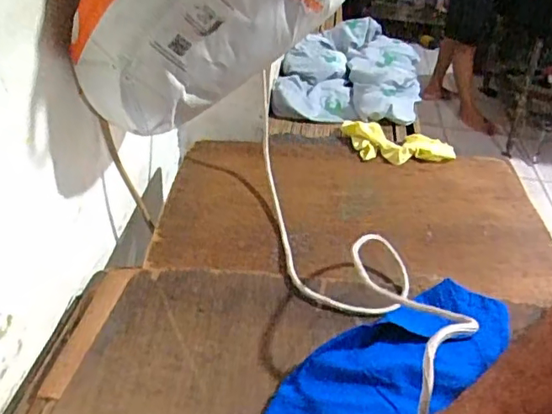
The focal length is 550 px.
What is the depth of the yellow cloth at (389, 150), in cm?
98.2
